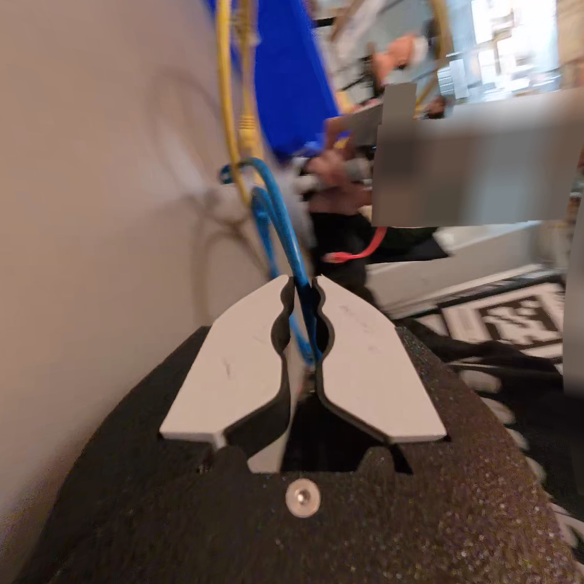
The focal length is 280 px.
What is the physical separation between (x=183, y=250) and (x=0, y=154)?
0.298ft

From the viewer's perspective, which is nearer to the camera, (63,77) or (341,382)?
(341,382)

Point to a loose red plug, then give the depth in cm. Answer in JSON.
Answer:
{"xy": [336, 256], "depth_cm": 37.4}

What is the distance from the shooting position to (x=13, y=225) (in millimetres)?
116

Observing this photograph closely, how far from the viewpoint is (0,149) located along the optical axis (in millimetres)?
122

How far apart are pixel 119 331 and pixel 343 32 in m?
1.325

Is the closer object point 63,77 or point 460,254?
point 63,77

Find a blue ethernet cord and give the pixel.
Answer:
[294,255]

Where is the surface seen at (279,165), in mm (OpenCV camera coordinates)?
(-17, -189, 442)

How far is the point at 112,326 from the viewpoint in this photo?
137 millimetres

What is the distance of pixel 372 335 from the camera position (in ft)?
0.291

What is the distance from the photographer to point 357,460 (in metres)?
0.279

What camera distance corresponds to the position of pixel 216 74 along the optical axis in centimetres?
33.8

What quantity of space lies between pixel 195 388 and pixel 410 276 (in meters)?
4.280

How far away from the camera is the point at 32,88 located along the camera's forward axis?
0.464 ft

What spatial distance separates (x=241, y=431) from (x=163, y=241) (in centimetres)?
15.1

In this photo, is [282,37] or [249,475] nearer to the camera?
[249,475]

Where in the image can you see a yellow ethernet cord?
[228,93]

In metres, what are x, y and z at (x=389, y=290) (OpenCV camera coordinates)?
(1.467, 0.003, 4.146)

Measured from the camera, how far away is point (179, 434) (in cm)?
6.3
